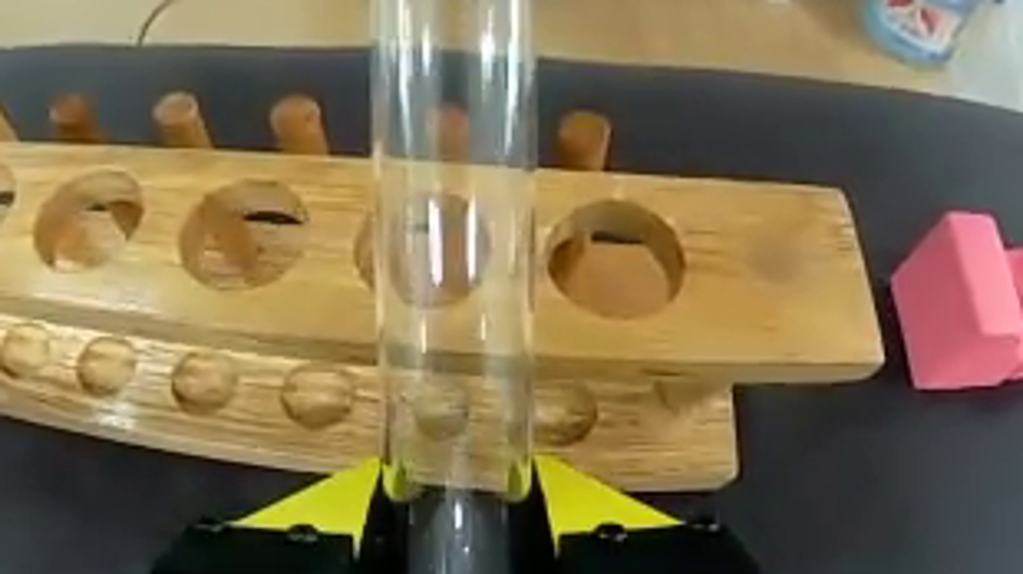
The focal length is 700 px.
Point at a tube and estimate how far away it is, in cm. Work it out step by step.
Location: (450, 265)
Opposite edges: (374, 219), (532, 219)
Span in the image = 532 − 374 = 158 px
Physical span ≈ 2.1 cm
Distance from the camera = focal length × physical span / span in the image = 700 × 2.1 / 158 = 9.3 cm
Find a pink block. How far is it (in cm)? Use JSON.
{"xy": [958, 301], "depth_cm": 16.4}
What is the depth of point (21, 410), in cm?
16.1
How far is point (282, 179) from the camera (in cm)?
11.3
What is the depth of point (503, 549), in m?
0.09
